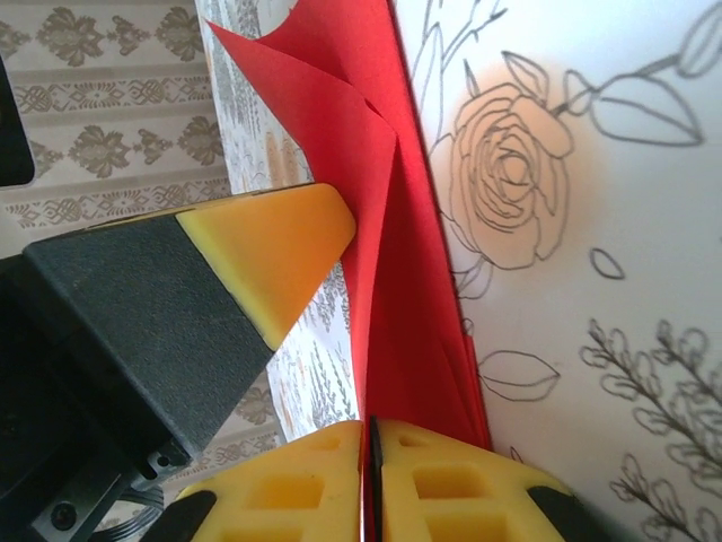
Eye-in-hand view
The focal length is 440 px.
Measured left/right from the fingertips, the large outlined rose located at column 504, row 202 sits two centimetres right.
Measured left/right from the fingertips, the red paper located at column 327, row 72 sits one centimetre left.
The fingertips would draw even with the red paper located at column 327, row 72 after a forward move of five centimetres.
